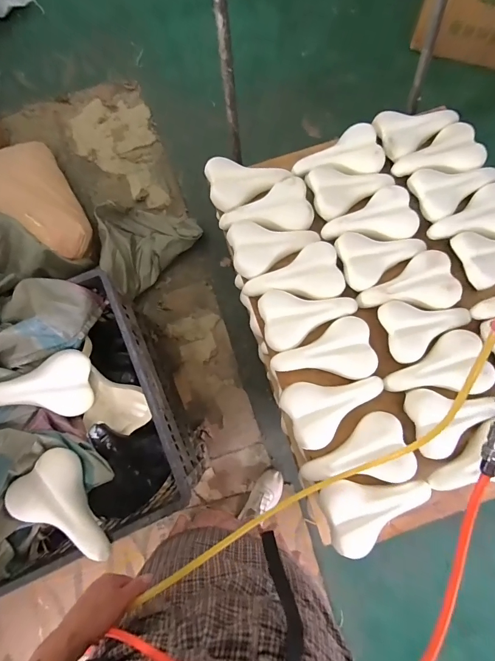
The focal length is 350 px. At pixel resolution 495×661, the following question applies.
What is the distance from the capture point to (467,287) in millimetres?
928

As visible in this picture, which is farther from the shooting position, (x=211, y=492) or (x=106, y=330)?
(x=211, y=492)

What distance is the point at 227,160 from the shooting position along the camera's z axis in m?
1.000

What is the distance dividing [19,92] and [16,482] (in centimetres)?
173.5

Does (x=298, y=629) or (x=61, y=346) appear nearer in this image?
(x=298, y=629)

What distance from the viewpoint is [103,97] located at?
154.8 cm

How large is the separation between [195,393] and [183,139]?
1055mm

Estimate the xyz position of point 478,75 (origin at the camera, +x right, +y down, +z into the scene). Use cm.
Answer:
(97.8, -108.0, 150.4)

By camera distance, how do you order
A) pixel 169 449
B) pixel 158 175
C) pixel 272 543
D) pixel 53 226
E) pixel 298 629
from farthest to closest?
pixel 158 175, pixel 53 226, pixel 169 449, pixel 272 543, pixel 298 629

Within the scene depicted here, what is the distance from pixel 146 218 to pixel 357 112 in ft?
3.569

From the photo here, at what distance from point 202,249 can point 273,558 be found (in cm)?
108.0

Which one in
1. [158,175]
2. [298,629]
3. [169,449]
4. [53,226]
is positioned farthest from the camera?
[158,175]

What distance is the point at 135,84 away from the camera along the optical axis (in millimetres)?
1464

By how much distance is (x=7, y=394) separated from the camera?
79.2cm

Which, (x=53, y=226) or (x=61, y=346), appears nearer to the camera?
(x=61, y=346)

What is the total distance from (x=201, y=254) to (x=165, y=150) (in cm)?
49.4

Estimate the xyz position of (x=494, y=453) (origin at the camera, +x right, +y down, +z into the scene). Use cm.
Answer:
(22.4, 11.1, 32.2)

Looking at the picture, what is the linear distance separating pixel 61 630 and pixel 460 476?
0.820 metres

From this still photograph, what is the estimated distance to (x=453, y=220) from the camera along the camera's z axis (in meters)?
0.976

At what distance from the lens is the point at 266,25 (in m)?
1.647

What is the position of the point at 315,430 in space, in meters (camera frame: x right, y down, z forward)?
(0.160, 0.236, 0.832)

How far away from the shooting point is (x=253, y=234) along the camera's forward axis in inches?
37.19

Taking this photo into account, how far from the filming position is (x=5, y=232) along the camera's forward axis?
1.035m
